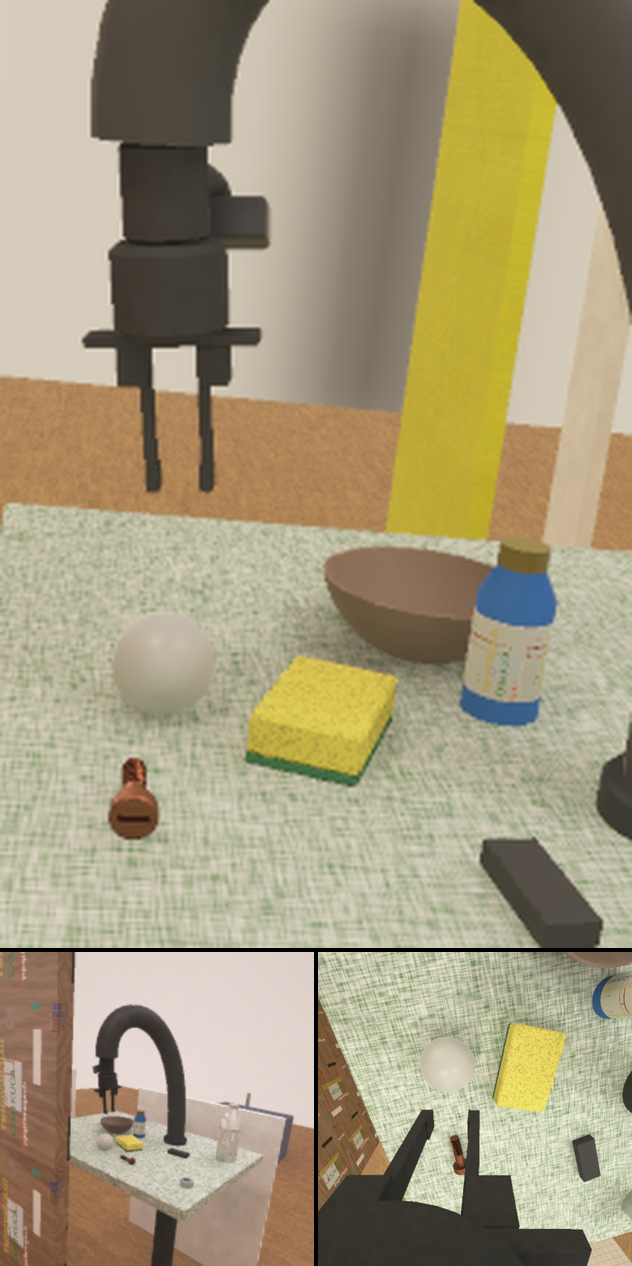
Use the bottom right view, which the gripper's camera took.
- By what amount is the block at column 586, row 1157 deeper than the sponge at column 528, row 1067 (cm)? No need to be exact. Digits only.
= 8
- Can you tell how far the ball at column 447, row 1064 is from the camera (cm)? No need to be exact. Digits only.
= 19
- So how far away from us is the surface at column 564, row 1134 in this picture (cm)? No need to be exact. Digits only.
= 31
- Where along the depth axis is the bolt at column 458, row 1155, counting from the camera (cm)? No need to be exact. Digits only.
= 28
